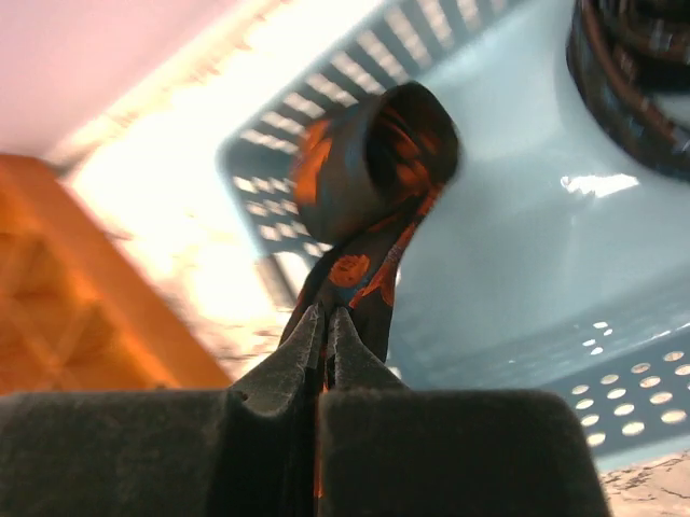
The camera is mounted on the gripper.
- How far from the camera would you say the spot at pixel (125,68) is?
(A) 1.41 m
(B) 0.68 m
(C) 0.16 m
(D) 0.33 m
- (D)
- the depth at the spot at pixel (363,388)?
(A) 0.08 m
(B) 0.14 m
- (A)
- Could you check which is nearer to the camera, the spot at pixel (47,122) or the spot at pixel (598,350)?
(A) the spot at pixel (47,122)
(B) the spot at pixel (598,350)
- (B)
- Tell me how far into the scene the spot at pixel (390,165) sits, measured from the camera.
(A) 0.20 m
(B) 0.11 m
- (A)
